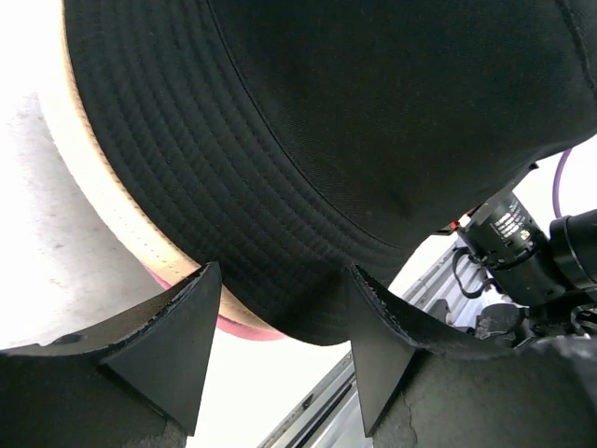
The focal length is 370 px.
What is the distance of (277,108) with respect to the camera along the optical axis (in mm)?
131

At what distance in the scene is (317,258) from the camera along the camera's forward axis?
15.1 cm

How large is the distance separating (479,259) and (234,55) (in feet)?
0.919

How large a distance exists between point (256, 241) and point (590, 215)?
0.927 feet

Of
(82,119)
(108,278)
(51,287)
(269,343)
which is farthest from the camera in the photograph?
(269,343)

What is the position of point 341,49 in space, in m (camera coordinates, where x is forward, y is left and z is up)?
(0.115, -0.014, 0.056)

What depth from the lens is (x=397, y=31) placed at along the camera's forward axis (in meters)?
0.106

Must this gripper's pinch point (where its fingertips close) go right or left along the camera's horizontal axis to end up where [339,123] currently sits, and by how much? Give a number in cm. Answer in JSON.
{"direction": "right", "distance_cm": 2.0}

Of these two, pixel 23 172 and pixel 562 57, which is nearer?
pixel 562 57

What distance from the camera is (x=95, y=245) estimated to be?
229 mm

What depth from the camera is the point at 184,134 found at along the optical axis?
13.2cm

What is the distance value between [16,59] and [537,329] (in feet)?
1.449

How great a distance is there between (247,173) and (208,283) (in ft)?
0.137

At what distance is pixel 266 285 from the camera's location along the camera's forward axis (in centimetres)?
15.0

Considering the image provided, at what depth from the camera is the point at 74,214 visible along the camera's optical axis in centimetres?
22.4

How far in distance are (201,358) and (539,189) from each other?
71.7cm

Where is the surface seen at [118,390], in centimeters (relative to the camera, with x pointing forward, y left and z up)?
(6.5, 3.2, -2.9)

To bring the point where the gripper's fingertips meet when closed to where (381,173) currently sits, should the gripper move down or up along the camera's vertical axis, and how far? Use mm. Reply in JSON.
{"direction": "up", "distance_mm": 38}

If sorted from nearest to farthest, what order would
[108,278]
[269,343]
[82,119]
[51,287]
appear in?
1. [82,119]
2. [51,287]
3. [108,278]
4. [269,343]

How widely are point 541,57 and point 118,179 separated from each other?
0.455ft

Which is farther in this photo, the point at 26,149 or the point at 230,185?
the point at 26,149

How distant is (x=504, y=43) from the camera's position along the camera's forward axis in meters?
0.099

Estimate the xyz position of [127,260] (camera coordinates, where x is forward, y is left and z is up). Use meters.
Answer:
(0.242, 0.112, -0.022)

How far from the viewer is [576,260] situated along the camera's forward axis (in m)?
0.281

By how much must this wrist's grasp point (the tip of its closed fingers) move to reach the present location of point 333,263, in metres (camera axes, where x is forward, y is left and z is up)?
(0.005, -0.020, 0.002)

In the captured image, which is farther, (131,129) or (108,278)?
(108,278)

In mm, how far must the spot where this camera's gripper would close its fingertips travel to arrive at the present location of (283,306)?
17
